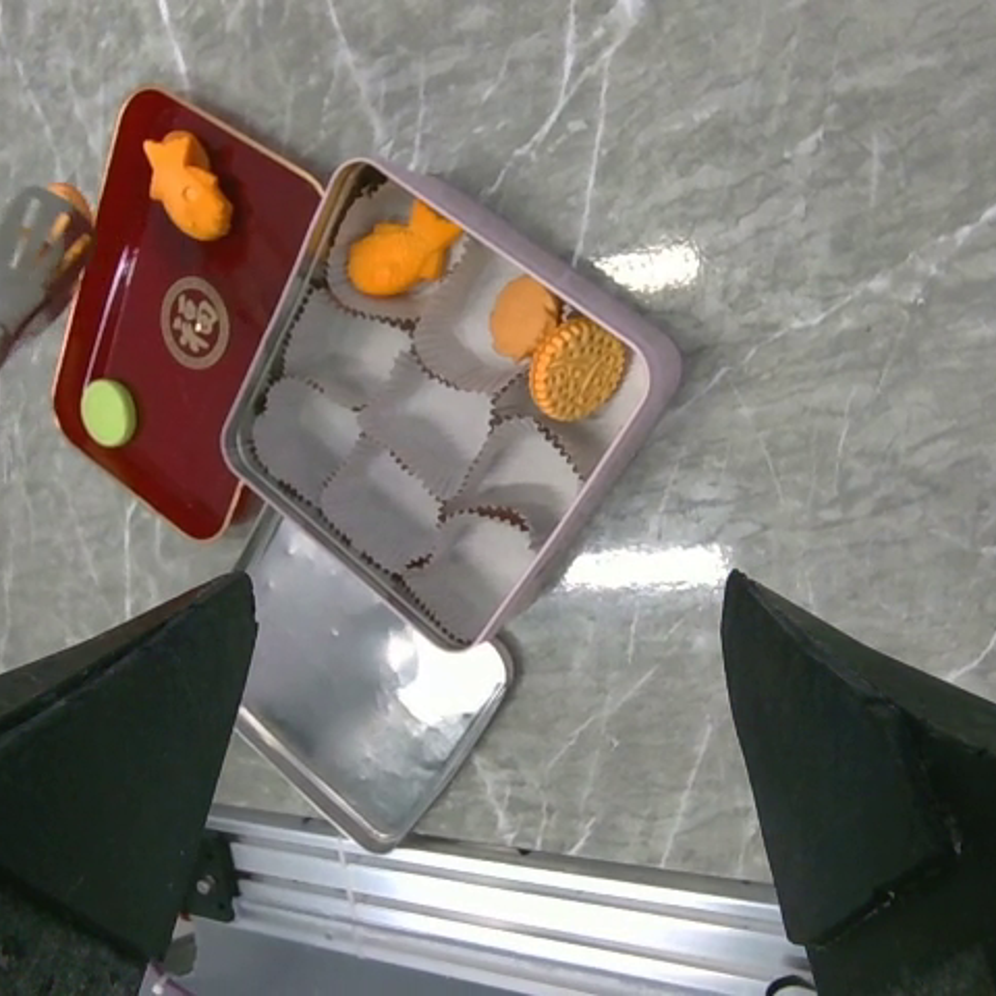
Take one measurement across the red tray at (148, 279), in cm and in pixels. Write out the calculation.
True size ~ 23.9 cm
Edge pixels: (131, 490), (228, 127)
Size in pixels = sqrt((228 - 131)**2 + (490 - 127)**2) = 376 px
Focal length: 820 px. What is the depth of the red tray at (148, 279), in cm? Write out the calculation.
Depth = focal length * true size / size in pixels = 820 * 23.9 / 376 = 52.1 cm
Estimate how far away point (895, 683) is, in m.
0.092
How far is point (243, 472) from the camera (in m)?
0.443
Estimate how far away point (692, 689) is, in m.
0.415
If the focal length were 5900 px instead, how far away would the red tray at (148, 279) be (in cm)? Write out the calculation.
Depth = focal length * true size / size in pixels = 5900 * 23.9 / 376 = 375.0 cm
